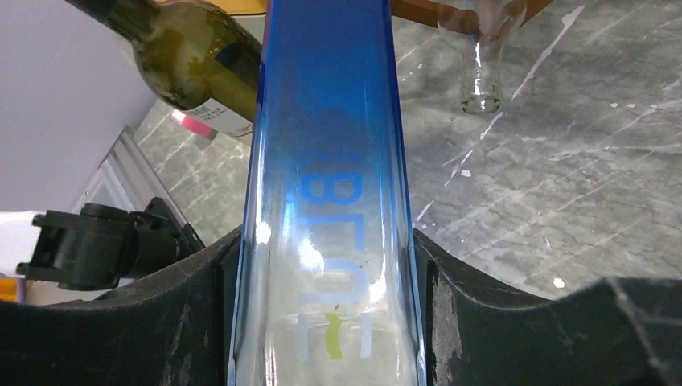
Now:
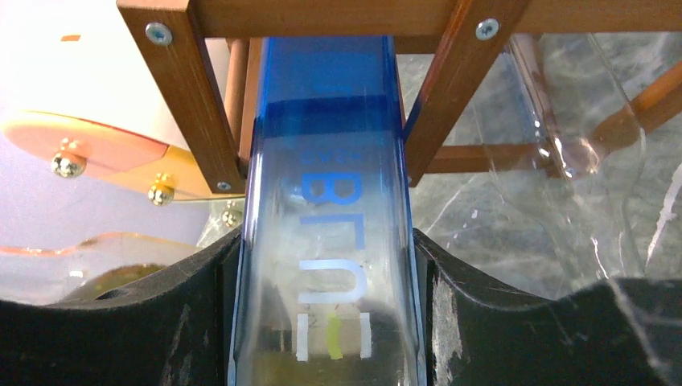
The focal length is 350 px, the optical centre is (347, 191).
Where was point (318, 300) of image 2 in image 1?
moved
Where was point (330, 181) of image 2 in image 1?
moved
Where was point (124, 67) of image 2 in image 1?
out of view
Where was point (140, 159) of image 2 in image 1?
out of view
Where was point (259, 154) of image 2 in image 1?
moved
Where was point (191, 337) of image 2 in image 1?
on the gripper
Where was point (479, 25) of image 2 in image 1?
out of view
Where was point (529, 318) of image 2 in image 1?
on the gripper
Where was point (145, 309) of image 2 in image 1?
on the gripper
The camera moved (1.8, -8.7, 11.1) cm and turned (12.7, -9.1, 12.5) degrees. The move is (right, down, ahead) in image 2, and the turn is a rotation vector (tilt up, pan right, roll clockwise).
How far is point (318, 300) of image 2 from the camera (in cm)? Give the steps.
Same point in image 1: it moved, so can't triangulate
Depth ≈ 10.8 cm
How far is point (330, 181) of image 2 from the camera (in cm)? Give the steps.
Same point in image 1: it moved, so can't triangulate
Depth ≈ 12.4 cm
